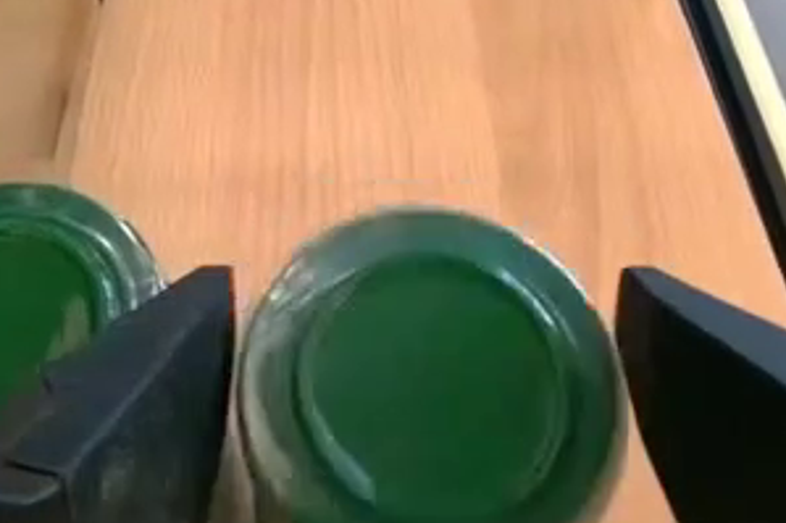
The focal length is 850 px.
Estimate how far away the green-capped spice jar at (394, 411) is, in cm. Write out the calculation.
Physical size: about 4.4 cm
Edges: (240, 411), (624, 411)
Size in the image = 624 - 240 = 384 px
Depth = focal length * physical size / size in the image = 850 * 4.4 / 384 = 9.7 cm
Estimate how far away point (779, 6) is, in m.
1.485
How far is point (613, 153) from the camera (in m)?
0.248
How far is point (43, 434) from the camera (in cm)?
6.3
